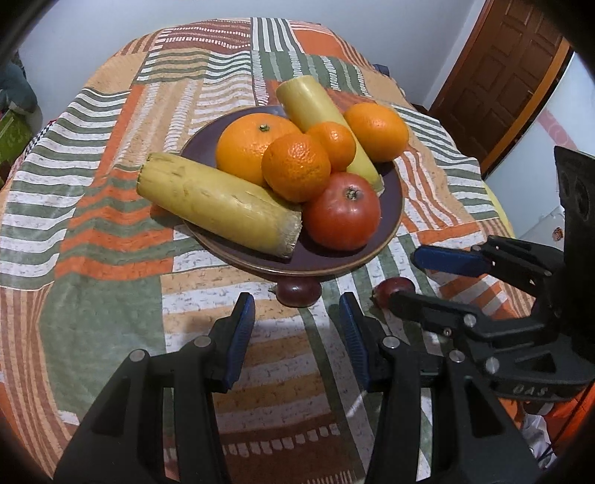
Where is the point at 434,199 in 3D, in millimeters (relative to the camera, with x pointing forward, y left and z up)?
(223, -154, 46)

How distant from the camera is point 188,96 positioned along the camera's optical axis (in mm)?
232

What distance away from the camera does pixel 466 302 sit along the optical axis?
15.1cm

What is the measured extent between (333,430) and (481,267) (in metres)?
0.14

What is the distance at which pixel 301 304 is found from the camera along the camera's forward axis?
0.13 meters

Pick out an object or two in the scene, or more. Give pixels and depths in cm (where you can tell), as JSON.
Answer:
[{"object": "wooden door", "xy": [510, 75]}, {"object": "patchwork cloth", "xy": [111, 223], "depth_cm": 13.6}, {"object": "dark purple plate", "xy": [392, 209], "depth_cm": 17.3}, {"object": "red tomato", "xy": [342, 214], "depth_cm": 12.3}]

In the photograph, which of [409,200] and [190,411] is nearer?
[190,411]

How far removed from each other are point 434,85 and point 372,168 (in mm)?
2277

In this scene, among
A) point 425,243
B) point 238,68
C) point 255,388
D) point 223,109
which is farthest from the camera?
point 238,68

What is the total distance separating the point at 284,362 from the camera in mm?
111

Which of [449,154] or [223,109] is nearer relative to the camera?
[223,109]

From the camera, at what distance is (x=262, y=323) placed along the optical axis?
0.12 m

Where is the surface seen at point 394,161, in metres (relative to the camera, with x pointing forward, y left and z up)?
(0.218, -0.101, 0.083)

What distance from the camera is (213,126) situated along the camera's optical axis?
7.49 inches

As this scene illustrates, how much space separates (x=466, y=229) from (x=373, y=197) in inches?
5.98

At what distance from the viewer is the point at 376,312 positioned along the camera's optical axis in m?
0.14

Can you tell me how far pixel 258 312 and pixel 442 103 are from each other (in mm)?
2320

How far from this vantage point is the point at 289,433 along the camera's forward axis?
0.291 ft
